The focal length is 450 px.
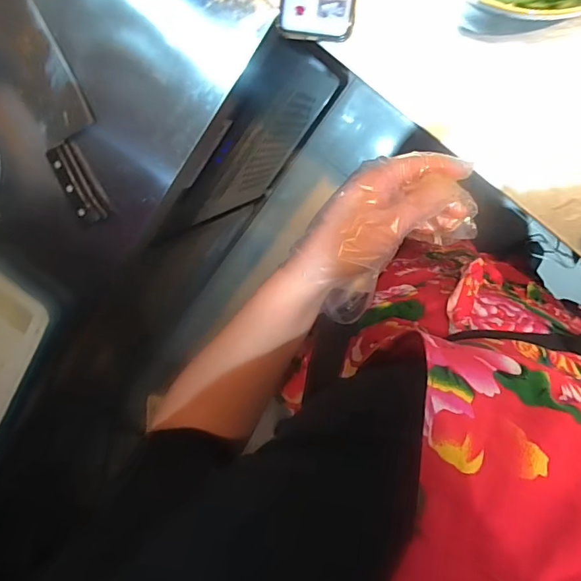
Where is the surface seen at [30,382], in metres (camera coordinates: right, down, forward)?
(-0.363, 0.125, 0.665)

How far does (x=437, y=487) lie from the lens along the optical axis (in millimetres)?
195

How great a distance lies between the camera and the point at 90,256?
566 millimetres

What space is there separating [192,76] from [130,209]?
17.6 cm

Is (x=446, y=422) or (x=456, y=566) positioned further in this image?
(x=446, y=422)

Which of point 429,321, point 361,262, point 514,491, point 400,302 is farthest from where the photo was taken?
point 400,302

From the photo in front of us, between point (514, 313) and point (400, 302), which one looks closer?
point (514, 313)

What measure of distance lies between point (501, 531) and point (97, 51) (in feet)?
1.848

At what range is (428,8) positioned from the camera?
1.447 feet

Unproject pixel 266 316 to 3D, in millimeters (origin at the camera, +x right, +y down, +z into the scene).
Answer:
(-18, 18, 352)

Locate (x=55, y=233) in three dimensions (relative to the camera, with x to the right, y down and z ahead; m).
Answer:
(-0.285, -0.071, 0.558)

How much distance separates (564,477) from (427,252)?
454 millimetres

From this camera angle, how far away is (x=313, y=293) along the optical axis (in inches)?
13.60

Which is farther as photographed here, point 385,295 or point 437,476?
point 385,295

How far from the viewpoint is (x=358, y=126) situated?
126.5 centimetres

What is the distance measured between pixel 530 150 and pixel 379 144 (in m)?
0.883

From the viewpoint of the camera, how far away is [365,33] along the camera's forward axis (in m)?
0.438

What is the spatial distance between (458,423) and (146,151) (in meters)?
0.448

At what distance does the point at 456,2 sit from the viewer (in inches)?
17.26

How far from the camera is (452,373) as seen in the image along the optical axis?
0.233m

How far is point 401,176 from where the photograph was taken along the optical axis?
0.331 meters

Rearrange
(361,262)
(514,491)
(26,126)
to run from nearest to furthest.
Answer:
(514,491)
(361,262)
(26,126)

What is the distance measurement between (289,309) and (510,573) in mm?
214
